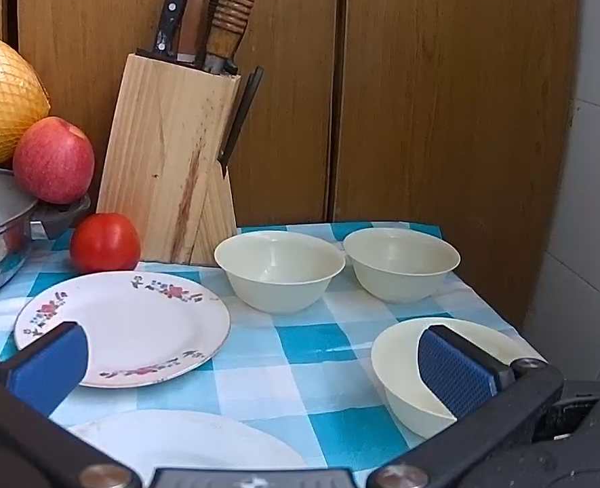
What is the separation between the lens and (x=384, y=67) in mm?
579

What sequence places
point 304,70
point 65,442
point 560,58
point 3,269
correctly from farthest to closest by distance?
1. point 560,58
2. point 304,70
3. point 3,269
4. point 65,442

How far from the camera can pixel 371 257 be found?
0.515 m

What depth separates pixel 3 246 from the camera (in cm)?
38.6

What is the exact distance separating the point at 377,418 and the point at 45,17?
0.513 metres

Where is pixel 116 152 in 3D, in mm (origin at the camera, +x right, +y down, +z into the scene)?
(-184, -91, 479)

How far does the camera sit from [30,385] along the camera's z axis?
0.309 feet

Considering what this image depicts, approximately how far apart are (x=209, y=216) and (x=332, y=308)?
0.156 m

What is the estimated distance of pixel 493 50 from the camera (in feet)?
1.971

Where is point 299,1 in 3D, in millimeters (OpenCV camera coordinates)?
(3, -276, 531)

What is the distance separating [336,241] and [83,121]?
0.328 m

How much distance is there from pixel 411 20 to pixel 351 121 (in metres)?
0.147

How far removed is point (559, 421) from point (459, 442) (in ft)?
0.107

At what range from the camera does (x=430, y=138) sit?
631 mm

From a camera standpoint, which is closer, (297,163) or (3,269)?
(3,269)

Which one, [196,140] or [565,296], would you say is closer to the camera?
[196,140]

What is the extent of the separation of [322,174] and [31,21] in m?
0.394

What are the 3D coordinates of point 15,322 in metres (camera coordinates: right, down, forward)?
(-0.225, 0.066, 0.355)

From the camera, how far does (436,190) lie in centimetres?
66.5

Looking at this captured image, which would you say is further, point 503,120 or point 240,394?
point 503,120

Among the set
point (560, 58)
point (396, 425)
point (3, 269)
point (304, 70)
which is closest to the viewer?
point (396, 425)

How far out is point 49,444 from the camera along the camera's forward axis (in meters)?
0.062

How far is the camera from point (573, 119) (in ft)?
2.198
